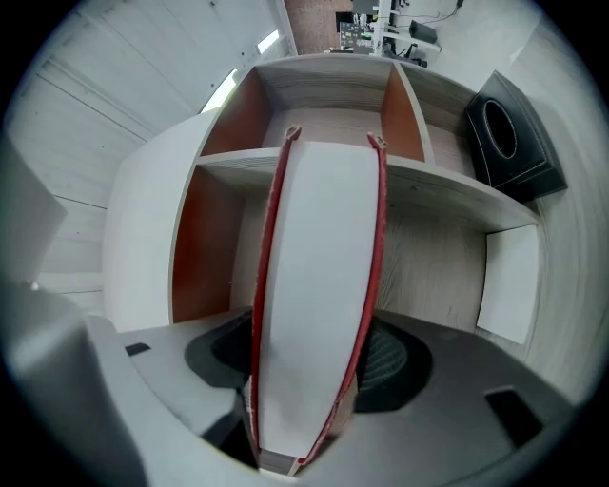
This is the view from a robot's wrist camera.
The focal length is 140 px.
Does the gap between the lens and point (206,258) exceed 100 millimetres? Yes
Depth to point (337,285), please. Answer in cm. Estimated at 6.4 centimetres.
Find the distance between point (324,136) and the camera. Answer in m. 0.265 metres or so.
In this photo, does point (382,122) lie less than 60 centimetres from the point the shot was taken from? Yes
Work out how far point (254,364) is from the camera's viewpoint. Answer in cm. Around 6.1 centimetres.
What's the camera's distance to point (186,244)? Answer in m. I'd say 0.161 metres.
